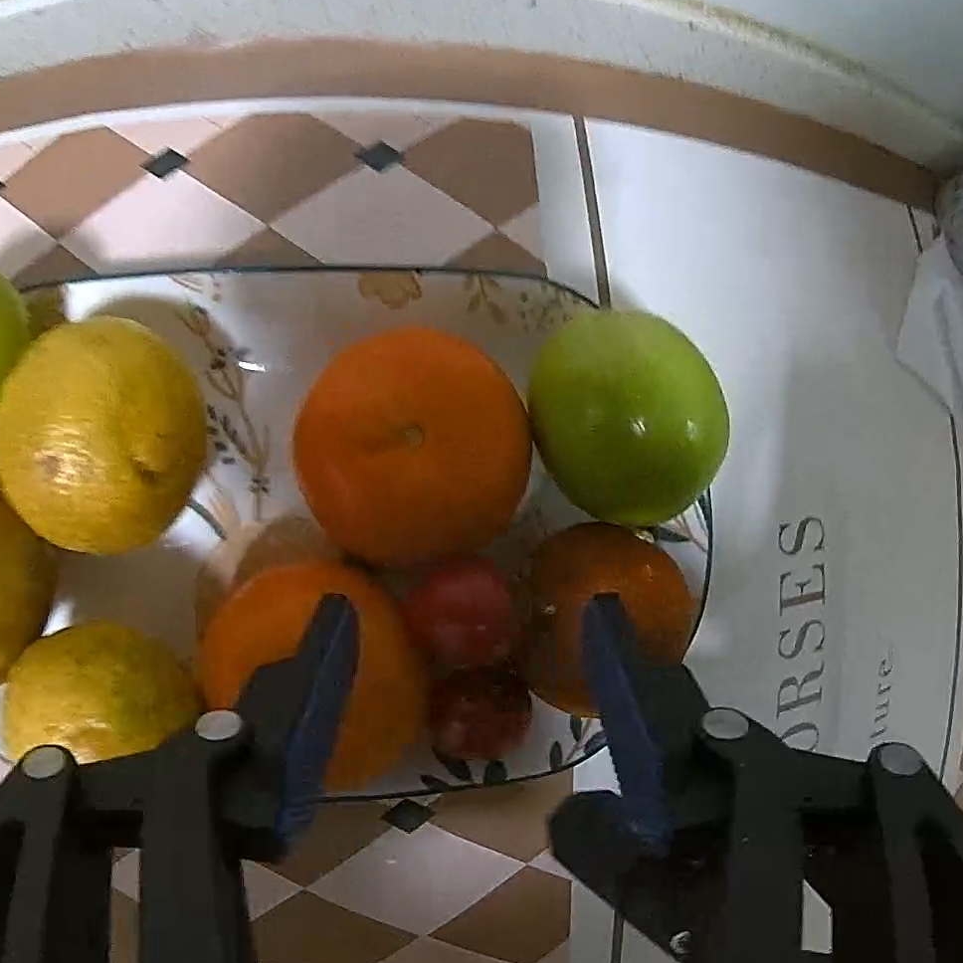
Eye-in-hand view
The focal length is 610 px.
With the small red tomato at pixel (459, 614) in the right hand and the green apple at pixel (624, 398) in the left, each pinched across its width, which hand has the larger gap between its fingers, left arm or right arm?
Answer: Left arm.
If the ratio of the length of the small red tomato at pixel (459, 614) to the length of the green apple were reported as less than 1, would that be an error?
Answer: No.
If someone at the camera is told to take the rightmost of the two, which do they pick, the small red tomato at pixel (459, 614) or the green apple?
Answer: The green apple.
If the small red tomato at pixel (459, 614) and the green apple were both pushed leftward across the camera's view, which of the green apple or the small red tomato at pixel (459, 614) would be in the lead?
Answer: The small red tomato.
